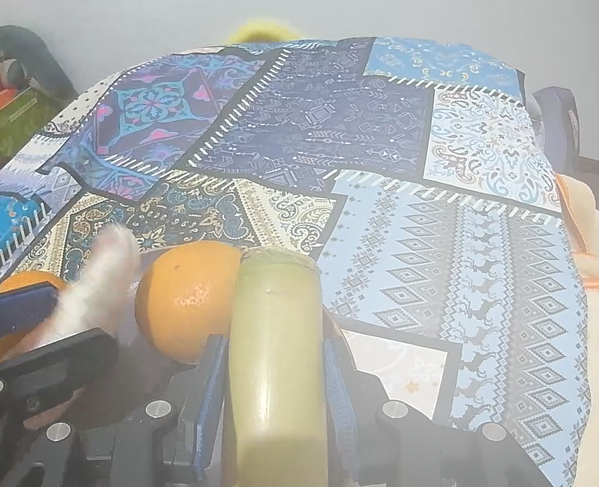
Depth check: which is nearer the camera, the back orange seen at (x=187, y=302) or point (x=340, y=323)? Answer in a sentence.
The back orange seen at (x=187, y=302) is closer to the camera.
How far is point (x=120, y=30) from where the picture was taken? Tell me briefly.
Roughly 38.7 inches from the viewpoint.
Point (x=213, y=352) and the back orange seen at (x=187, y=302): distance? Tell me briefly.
About 1.5 inches, straight-line.
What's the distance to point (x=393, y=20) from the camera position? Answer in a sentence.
The depth is 36.3 inches.
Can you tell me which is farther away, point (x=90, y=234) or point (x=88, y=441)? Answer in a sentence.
The farther one is point (x=90, y=234).
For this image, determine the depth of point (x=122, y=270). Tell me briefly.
Approximately 4.7 inches.
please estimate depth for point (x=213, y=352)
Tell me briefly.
About 4.0 inches.
